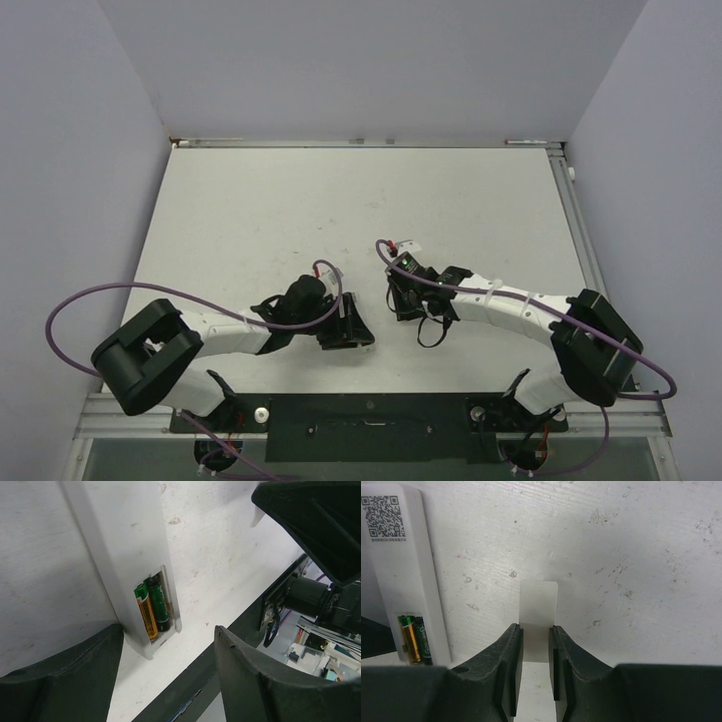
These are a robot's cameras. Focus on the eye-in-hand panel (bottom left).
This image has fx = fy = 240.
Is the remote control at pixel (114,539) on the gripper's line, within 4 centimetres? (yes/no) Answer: no
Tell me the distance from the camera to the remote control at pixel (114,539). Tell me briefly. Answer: Somewhere near 10.1 centimetres.
